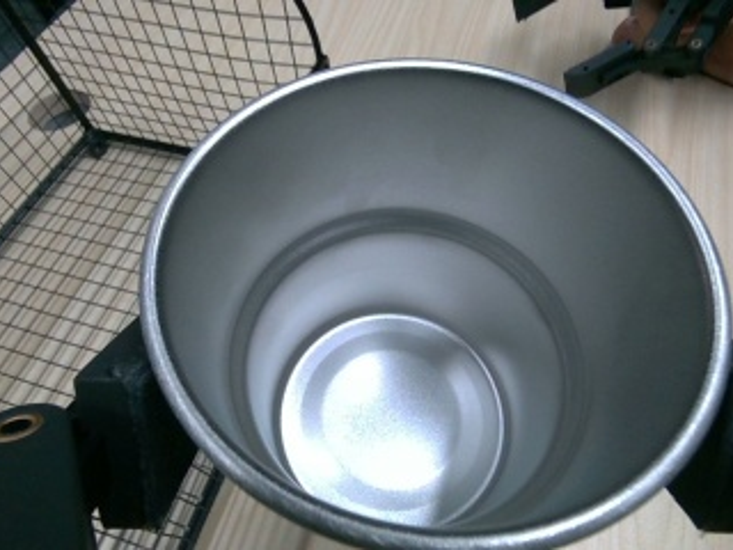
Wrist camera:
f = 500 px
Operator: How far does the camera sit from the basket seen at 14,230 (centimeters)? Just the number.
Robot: 32.7
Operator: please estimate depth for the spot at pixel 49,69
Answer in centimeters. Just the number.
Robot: 32.1
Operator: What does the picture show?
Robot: A robot gripper holds an empty metal cup above a light wooden surface, with a black wire basket to the left and part of a dark mechanical device at the top right.
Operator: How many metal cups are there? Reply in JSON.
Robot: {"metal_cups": 1}
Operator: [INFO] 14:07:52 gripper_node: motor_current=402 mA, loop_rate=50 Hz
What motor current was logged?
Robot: The logged motor current was 402 mA.
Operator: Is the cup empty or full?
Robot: Empty
